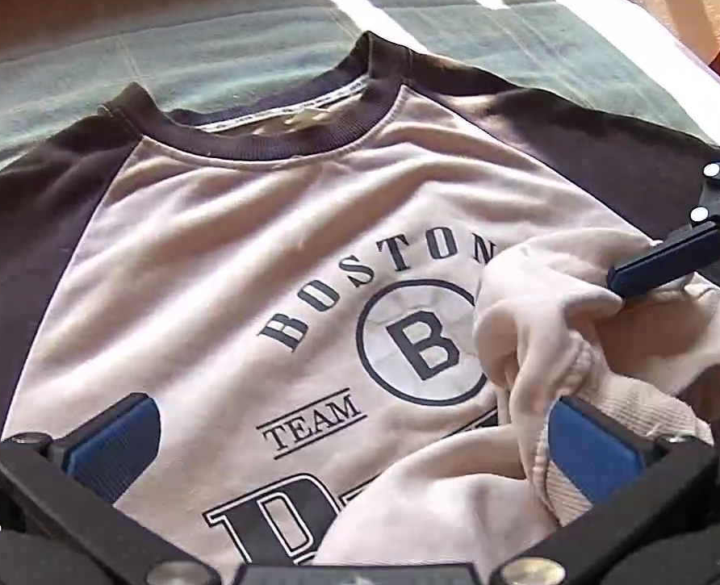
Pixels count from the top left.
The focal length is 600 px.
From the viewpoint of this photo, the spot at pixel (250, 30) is 39.2 cm away.
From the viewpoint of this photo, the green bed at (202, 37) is 37.7 cm away.
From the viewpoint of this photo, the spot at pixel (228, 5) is 40.6 cm away.
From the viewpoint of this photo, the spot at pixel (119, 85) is 33.6 cm away.
